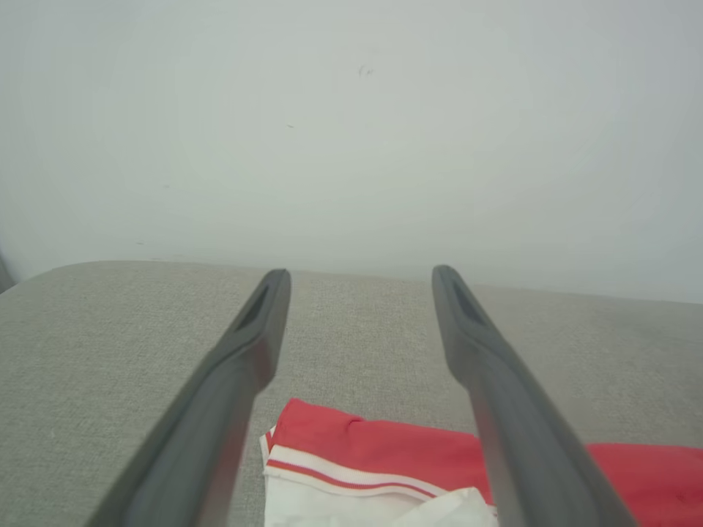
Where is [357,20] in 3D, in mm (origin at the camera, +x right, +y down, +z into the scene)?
(9, -348, 496)

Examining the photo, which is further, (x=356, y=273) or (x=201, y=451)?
(x=356, y=273)

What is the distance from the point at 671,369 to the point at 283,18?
64.6cm

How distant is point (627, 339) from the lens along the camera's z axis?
15.13 inches

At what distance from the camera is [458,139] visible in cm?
56.3

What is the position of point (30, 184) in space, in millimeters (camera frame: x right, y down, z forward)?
(-557, -137, 639)

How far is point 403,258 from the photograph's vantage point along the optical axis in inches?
26.24

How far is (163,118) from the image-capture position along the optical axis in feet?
1.877

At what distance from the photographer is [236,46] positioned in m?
0.519

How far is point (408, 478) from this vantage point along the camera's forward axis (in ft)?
0.765

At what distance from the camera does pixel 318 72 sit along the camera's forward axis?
0.530m

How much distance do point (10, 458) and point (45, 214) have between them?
1.894 ft

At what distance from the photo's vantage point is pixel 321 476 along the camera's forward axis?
9.25 inches

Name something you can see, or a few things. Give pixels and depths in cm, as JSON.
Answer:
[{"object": "garment", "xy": [381, 454], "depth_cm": 24.6}, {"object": "pale wall", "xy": [381, 132], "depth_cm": 56.5}]

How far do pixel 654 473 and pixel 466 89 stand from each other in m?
0.513

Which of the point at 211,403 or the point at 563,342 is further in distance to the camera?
the point at 563,342

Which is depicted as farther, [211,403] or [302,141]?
[302,141]

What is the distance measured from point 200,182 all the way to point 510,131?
52.0cm
